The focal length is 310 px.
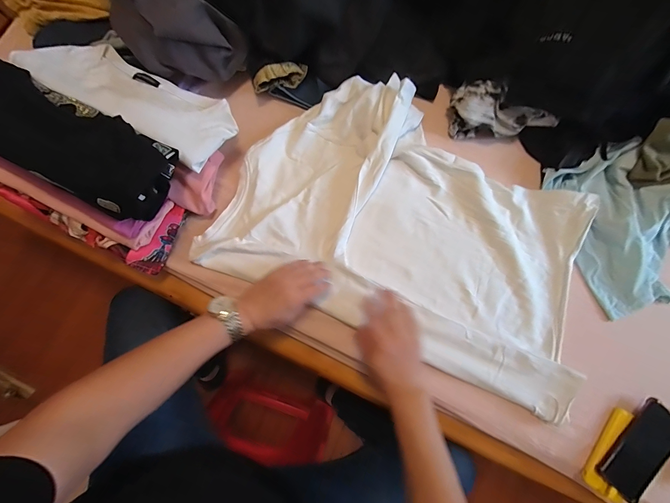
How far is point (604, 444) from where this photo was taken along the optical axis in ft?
1.680

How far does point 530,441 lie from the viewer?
1.750ft

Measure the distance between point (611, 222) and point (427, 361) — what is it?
424mm

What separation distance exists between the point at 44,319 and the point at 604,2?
164.8 cm

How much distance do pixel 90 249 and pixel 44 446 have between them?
1.495 feet

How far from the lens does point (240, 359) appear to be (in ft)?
3.767

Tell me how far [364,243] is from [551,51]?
1.495 feet

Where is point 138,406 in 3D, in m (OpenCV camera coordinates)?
(-0.235, 0.186, 0.361)

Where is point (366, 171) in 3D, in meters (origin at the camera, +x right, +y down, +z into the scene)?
(0.062, -0.153, 0.589)

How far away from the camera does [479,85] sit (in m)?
0.590

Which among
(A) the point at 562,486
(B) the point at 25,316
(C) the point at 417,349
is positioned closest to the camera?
(C) the point at 417,349

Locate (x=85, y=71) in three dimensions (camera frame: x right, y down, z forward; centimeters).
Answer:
(-45.3, -32.6, 55.1)

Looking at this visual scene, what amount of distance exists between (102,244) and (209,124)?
11.53 inches

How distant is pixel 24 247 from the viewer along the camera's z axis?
1069 mm

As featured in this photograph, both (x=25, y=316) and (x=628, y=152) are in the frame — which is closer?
(x=628, y=152)

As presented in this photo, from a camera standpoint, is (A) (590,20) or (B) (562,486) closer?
(A) (590,20)

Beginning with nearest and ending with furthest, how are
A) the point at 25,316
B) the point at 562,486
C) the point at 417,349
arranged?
the point at 417,349, the point at 562,486, the point at 25,316

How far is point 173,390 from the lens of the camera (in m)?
0.410

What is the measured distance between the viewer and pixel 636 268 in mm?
563

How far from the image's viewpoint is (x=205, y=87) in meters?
0.672

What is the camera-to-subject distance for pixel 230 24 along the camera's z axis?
1.860ft

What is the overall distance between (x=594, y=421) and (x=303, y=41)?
2.828 feet
